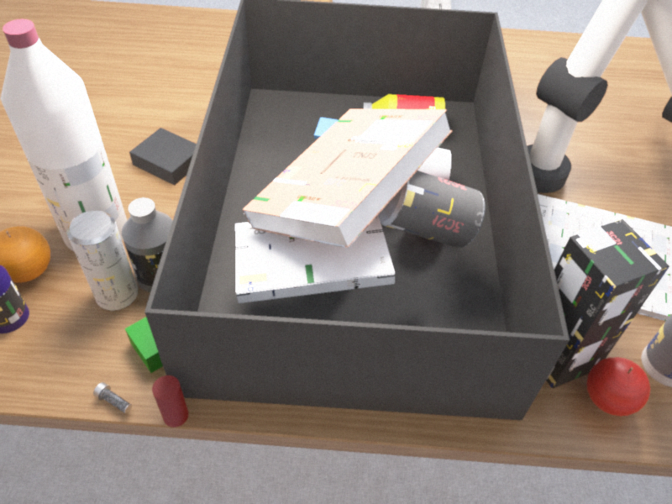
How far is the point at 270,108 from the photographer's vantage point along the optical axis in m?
1.07

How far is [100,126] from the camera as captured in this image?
1.03 meters

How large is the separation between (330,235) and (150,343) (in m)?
0.26

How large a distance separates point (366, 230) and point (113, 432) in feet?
1.22

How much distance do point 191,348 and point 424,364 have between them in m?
0.24

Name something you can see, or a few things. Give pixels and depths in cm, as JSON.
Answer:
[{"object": "box", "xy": [164, 155], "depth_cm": 94.6}, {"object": "book", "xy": [307, 264], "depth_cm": 70.1}]

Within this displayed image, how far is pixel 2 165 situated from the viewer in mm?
961

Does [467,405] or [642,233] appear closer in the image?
[467,405]

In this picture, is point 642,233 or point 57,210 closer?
point 57,210

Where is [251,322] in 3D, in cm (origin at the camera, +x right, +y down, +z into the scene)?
(-8.0, 6.7, 59.5)

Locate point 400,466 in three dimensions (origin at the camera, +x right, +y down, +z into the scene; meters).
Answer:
(0.143, 0.476, 1.391)

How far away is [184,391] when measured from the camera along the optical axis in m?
0.71

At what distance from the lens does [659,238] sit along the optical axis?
35.16 inches

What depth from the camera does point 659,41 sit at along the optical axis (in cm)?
82.4

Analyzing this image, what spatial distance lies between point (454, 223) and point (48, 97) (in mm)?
469

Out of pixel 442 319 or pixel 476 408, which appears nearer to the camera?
pixel 476 408

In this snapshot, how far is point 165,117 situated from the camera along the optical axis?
3.444 ft

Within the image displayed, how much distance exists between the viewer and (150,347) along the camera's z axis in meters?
0.72
